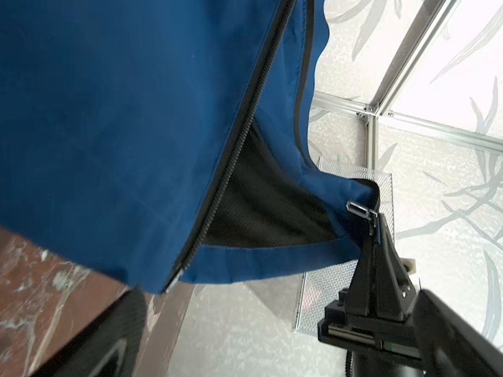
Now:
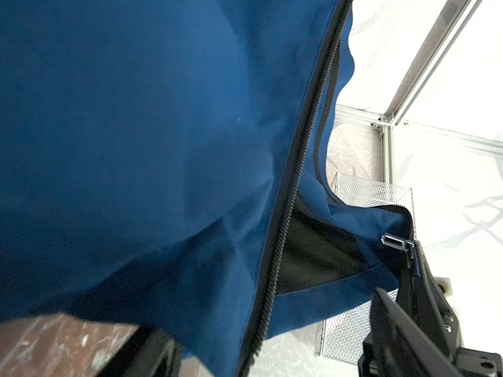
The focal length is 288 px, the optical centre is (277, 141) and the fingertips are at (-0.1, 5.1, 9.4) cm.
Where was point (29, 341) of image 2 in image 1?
out of view
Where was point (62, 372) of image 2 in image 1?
[20, 277]
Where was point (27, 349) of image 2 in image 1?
out of view
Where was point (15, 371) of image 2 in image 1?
out of view
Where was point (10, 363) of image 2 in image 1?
out of view
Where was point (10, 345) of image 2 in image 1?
out of view
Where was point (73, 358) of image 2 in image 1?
[32, 267]
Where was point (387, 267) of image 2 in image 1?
[353, 238]
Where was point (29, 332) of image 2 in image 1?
out of view
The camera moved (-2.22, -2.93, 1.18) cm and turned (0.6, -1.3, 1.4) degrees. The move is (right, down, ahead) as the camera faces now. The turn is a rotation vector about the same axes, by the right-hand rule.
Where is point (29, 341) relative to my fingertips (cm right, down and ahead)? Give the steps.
Match in image 1: out of view, so can't triangulate
Depth ≈ 10.0 cm
Right of the camera ≈ -8.6 cm
Down from the camera ≈ 6.5 cm
Offset = (right, down, depth) - fingertips = (-8.6, 6.5, 10.0) - (-0.1, 5.1, 9.4) = (-8.5, 1.4, 0.6) cm
Is that point where the fingertips would close? no
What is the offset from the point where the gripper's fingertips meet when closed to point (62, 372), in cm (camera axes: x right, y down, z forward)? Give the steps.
Match in image 1: (20, 277)
Lens distortion: small
Corrected for the turn = (20, 277) rotated by (-0.6, 1.3, -1.4) degrees = (34, 284)
Parallax in y = 284 - 372 = -88 px
Pixels from centre = 284 - 141 = 143 px
Depth = (focal length * move down - pixels from centre * move ahead) / parallax = (288 * (-2.93) - 143 * 1.18) / (-88) = (-843.84 - 168.74) / (-88) = -1012.58 / (-88) = 11.5 cm
Right of the camera ≈ -8.6 cm
Down from the camera ≈ 8.7 cm
Offset = (right, down, depth) - fingertips = (-8.6, 8.7, 11.5) - (-0.1, 5.1, 9.4) = (-8.5, 3.6, 2.1) cm
Is that point where the fingertips would close? no
